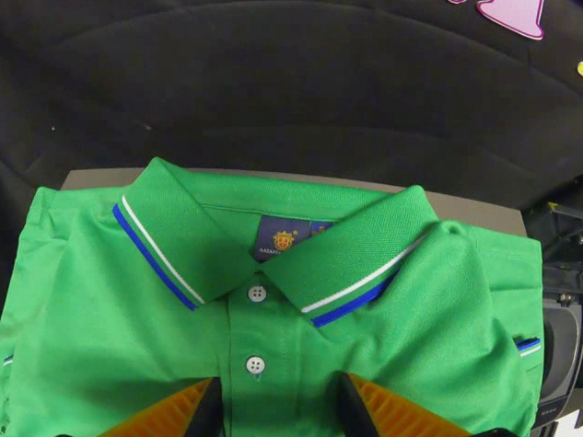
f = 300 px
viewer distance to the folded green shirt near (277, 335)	13.1 cm
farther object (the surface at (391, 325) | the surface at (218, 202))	the surface at (218, 202)
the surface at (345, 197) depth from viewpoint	17.4 cm
